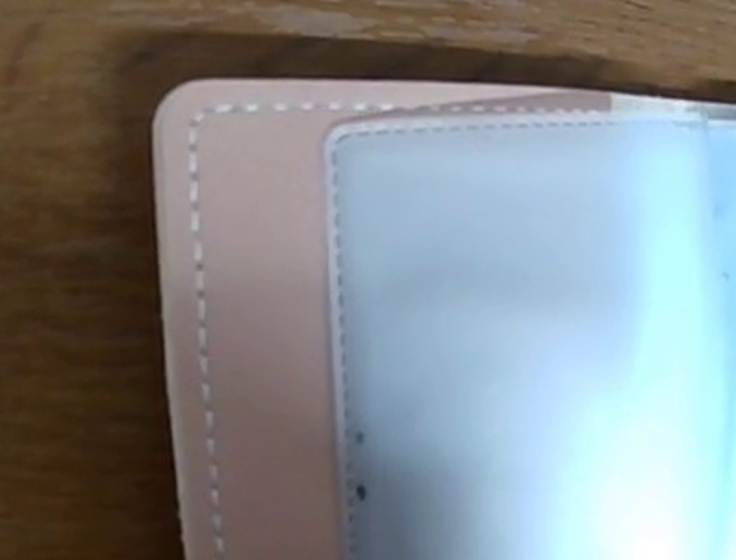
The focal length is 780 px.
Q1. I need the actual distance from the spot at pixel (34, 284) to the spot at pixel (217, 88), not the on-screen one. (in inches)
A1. That's roughly 1.1in.

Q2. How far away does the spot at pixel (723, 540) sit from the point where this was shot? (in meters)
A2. It's about 0.112m away.

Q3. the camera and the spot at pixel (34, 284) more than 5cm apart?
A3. yes

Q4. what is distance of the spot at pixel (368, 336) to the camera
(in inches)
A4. Roughly 3.4in from the viewpoint.

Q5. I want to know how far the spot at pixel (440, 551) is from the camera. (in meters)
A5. 0.091m from the camera.

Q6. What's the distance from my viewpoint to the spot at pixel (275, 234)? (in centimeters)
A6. The spot at pixel (275, 234) sits about 8.2cm away.

